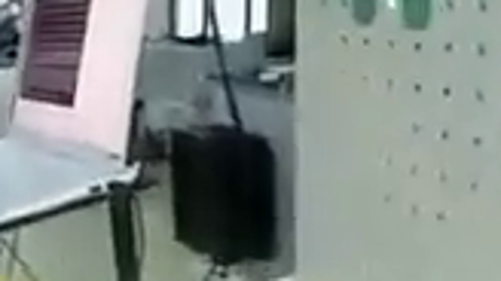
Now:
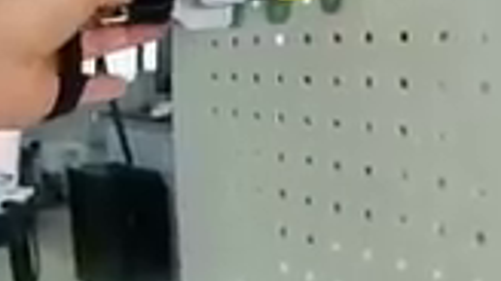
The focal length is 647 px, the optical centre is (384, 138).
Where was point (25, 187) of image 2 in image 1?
[132, 165]
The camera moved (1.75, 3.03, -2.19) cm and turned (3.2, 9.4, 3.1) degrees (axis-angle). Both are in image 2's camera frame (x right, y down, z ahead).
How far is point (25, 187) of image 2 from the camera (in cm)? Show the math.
Same point in image 1: (132, 165)
Lens distortion: too large to triangulate
Depth by eye ~ 68.6 cm
